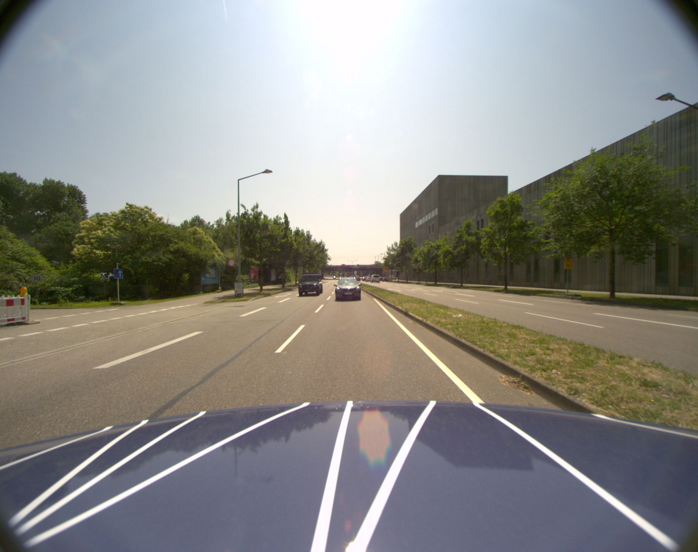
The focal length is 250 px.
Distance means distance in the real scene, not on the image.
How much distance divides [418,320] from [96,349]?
9.00m

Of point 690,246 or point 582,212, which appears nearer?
point 582,212

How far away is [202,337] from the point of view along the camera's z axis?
7.32m

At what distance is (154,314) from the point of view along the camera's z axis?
490 inches

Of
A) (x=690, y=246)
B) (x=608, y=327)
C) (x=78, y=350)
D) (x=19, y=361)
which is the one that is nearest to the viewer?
(x=19, y=361)

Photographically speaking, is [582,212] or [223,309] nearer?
[223,309]

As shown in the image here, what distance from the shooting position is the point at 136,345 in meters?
6.69

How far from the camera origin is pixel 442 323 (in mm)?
7361

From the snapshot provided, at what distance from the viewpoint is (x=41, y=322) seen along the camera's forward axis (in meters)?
10.5

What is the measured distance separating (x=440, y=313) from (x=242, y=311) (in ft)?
32.6

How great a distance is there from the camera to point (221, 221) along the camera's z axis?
48.8 metres

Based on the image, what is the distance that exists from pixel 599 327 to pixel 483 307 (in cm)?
500

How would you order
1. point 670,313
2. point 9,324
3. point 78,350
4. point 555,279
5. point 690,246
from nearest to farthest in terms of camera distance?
1. point 78,350
2. point 9,324
3. point 670,313
4. point 690,246
5. point 555,279

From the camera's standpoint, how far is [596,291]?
77.4 feet

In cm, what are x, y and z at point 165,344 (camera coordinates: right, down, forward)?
(-506, 179, 671)

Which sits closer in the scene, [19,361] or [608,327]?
[19,361]

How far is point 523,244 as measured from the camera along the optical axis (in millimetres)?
23577

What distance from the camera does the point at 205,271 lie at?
90.6 feet

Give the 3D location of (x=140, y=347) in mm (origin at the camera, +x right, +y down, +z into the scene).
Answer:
(-5521, 1810, 6440)

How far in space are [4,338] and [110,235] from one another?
16519 mm

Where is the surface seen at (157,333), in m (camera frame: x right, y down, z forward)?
(-6.45, 1.82, 8.18)

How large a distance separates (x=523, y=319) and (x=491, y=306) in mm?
4335

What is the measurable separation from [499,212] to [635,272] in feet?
37.9
